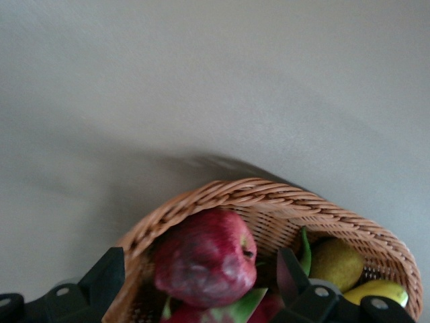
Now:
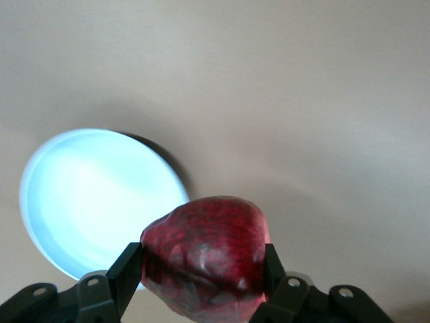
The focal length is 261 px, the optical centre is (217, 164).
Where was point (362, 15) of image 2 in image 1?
out of view
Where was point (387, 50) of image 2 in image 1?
out of view
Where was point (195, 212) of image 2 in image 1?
moved
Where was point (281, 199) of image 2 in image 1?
out of view
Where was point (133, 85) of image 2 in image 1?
out of view
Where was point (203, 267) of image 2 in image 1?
moved
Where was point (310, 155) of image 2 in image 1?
out of view
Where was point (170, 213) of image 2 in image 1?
moved
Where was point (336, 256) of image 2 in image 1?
[15, 89]
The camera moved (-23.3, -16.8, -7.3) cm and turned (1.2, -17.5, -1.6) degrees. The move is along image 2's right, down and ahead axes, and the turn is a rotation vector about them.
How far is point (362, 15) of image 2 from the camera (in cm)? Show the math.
Match in image 1: out of view, so can't triangulate
Depth ≈ 25.0 cm
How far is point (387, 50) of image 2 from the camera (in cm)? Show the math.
Match in image 1: out of view, so can't triangulate
Depth ≈ 25.6 cm
